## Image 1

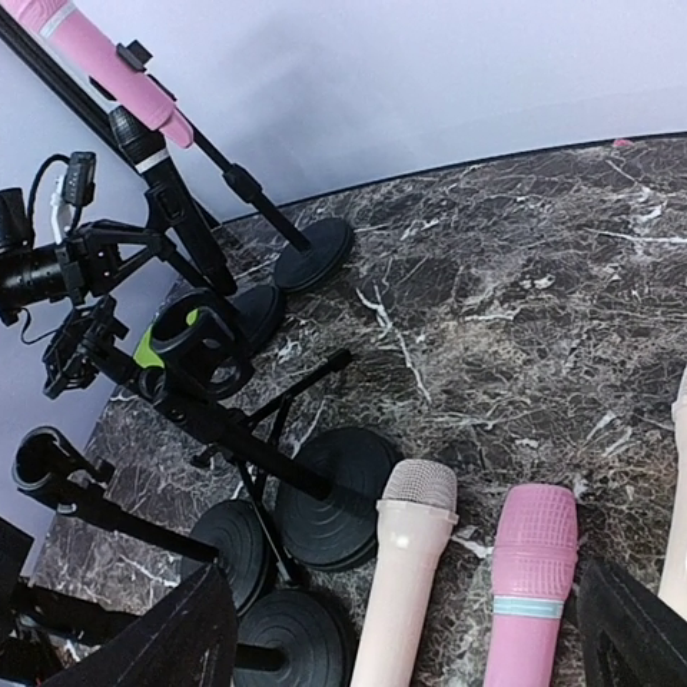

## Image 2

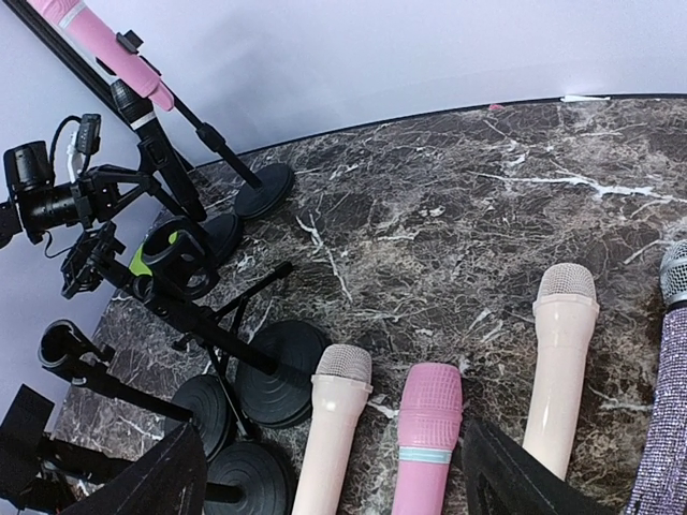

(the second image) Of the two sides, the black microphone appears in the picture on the left.
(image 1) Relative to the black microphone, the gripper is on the right.
